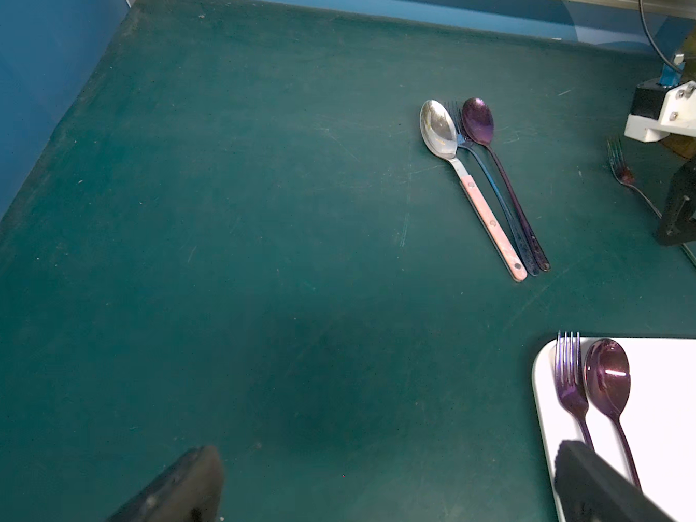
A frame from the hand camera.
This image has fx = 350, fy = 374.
Which way should I jog the tool to line it up with the purple spoon at column 476, row 113, left or right? Answer in a sentence. -> Pretty sure it's right.
Report the depth value at the fork at column 618, row 163. Tell me briefly. -> Around 0.401 meters.
Sideways and up-down adjustment to point the claw at the silver spoon at column 438, row 128? Tell me briefly. -> About 0.053 meters right and 0.024 meters up.
Tell me how far into the scene the silver spoon at column 438, row 128 sits, measured from the camera. Tell me briefly. -> Depth: 0.374 meters.
